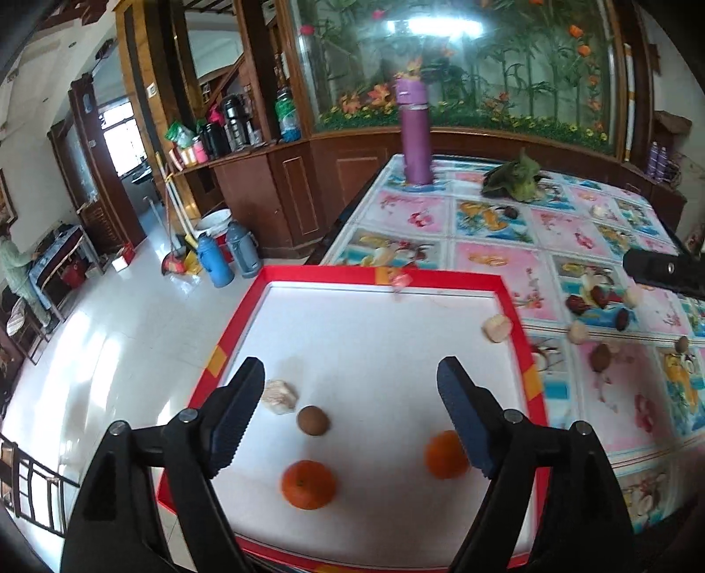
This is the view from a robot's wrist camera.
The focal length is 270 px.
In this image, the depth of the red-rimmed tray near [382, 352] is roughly 23.0 centimetres.
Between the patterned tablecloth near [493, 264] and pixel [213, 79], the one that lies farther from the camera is pixel [213, 79].
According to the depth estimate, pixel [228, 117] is 135.2 centimetres from the camera.
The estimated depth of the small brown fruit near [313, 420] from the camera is 16.8 centimetres.
